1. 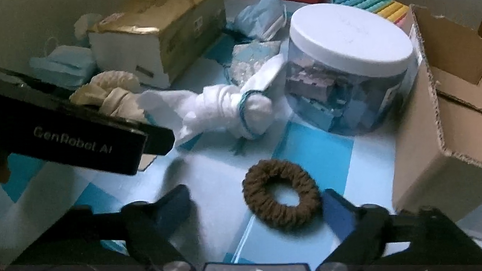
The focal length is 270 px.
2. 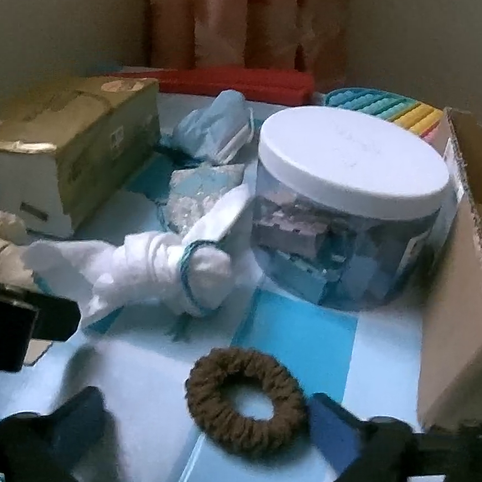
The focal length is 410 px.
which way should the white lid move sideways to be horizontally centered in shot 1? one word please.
left
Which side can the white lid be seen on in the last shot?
right
